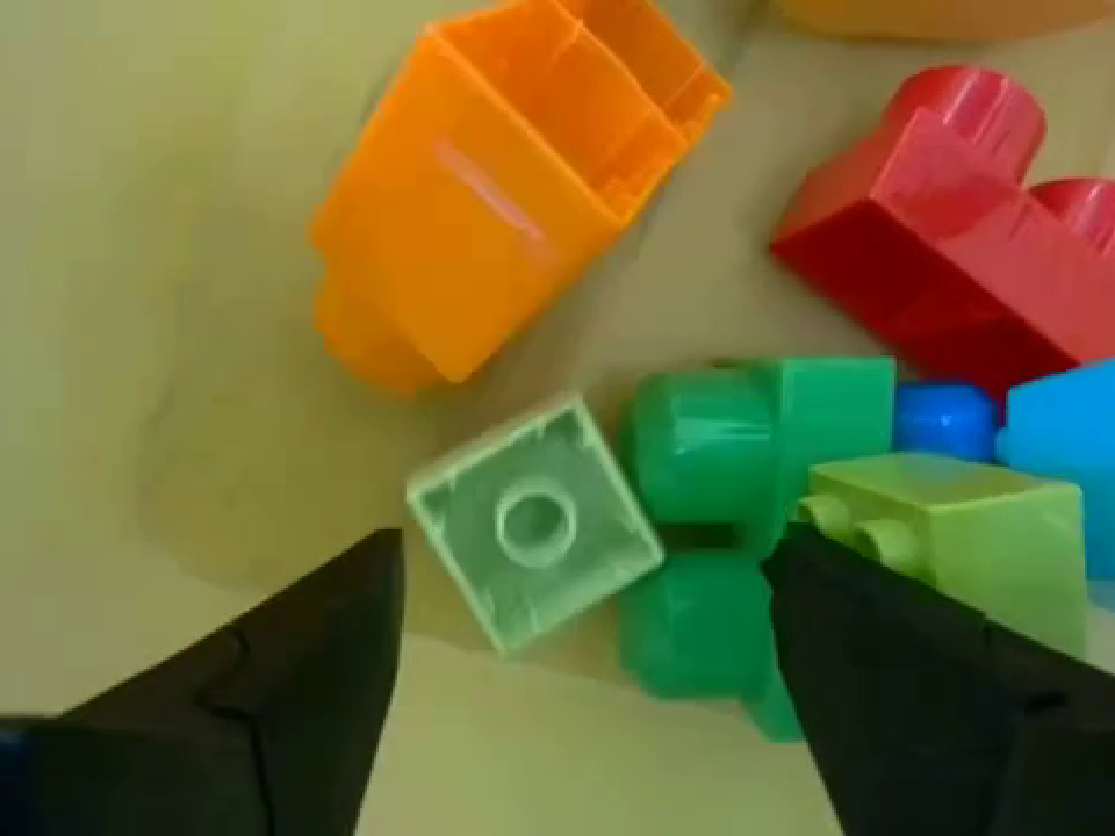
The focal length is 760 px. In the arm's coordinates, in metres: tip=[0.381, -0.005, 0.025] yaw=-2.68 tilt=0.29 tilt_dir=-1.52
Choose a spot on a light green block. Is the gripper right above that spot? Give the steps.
Light green block: at (533, 523)
Going straight down, the gripper lands at: (568, 537)
Offset right in the picture ≈ -0.006 m
Offset up in the picture ≈ 0.002 m
Picture right, in the arm's axes = (cos(yaw), sin(yaw)) = (cos(-2.68), sin(-2.68)) = (-0.895, -0.445)
Picture up, in the arm's axes = (-sin(yaw), cos(yaw)) = (0.445, -0.895)
Move = offset right * picture right + offset up * picture up = -0.006 * (-0.895, -0.445) + 0.002 * (0.445, -0.895) = (0.006, 0.001) m
New position = tip + move = (0.381, -0.005) + (0.006, 0.001) = (0.387, -0.004) m
Distance to move = sqrt(0.006^2 + 0.001^2) = 0.006 m
Lined up (within 0.02 m)? 0.006 < 0.02, so yes
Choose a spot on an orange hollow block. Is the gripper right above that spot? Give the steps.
Orange hollow block: at (509, 173)
Going straight down, the gripper lands at: (568, 537)
Offset right in the picture ≈ -0.013 m
Offset up in the picture ≈ 0.051 m
Picture right, in the arm's axes = (cos(yaw), sin(yaw)) = (cos(-2.68), sin(-2.68)) = (-0.895, -0.445)
Picture up, in the arm's axes = (-sin(yaw), cos(yaw)) = (0.445, -0.895)
Move = offset right * picture right + offset up * picture up = -0.013 * (-0.895, -0.445) + 0.051 * (0.445, -0.895) = (0.034, -0.040) m
New position = tip + move = (0.381, -0.005) + (0.034, -0.040) = (0.415, -0.045) m
Distance to move = sqrt(0.034^2 + (-0.040)^2) = 0.052 m
Lined up (within 0.02 m)? 0.052 >= 0.02, so no
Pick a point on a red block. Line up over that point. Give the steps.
Red block: at (962, 221)
Going straight down, the gripper lands at: (568, 537)
Offset right in the picture ≈ 0.062 m
Offset up in the picture ≈ 0.050 m
Picture right, in the arm's axes = (cos(yaw), sin(yaw)) = (cos(-2.68), sin(-2.68)) = (-0.895, -0.445)
Picture up, in the arm's axes = (-sin(yaw), cos(yaw)) = (0.445, -0.895)
Move = offset right * picture right + offset up * picture up = 0.062 * (-0.895, -0.445) + 0.050 * (0.445, -0.895) = (-0.033, -0.072) m
New position = tip + move = (0.381, -0.005) + (-0.033, -0.072) = (0.348, -0.077) m
Distance to move = sqrt((-0.033)^2 + (-0.072)^2) = 0.079 m
Lined up before the move (within 0.02 m)? 0.079 >= 0.02, so no
